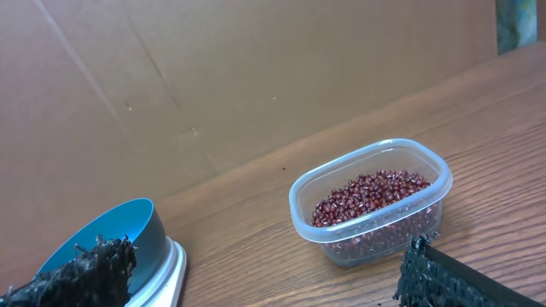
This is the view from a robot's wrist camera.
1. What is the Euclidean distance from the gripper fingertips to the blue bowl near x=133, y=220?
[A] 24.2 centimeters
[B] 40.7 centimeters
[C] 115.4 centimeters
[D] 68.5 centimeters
[B] 40.7 centimeters
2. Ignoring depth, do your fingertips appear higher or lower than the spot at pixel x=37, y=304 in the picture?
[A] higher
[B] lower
[A] higher
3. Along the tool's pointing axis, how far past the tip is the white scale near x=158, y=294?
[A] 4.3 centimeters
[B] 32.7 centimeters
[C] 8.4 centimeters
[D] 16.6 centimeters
[D] 16.6 centimeters
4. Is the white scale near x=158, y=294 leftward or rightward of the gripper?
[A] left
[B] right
[A] left
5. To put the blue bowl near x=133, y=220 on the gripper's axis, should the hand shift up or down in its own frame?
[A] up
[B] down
[B] down
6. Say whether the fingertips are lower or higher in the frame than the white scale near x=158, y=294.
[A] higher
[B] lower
[A] higher
